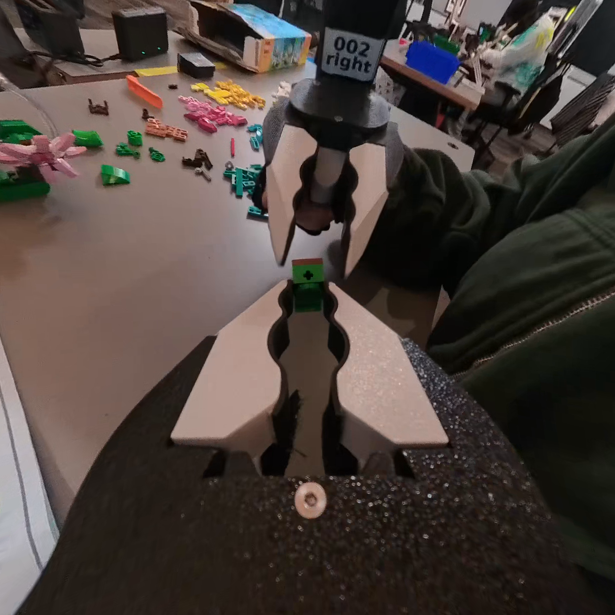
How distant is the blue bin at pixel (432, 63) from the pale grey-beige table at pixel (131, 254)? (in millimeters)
2043 mm
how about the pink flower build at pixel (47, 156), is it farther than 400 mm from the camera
no
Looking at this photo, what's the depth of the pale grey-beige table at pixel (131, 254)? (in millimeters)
247 mm
